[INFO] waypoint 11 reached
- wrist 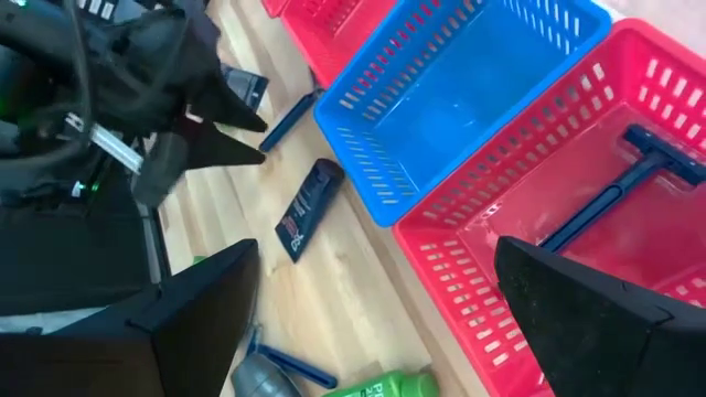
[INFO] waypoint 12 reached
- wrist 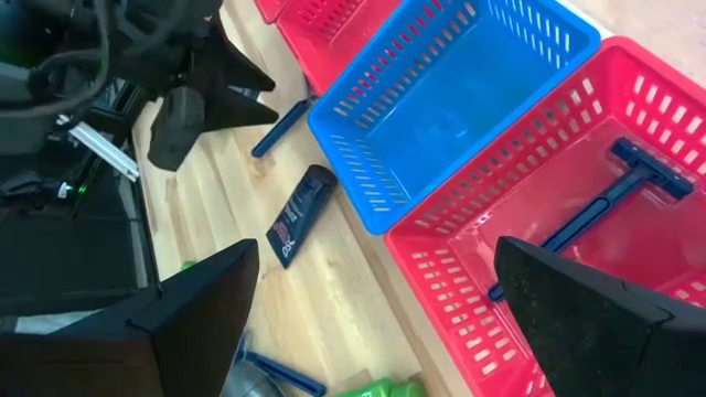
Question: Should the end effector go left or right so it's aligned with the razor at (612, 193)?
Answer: right

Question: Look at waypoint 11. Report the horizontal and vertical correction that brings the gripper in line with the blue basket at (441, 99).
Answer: right by 5.7 cm, then up by 3.0 cm

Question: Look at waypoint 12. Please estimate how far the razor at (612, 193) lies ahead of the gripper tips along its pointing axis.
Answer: about 7.8 cm

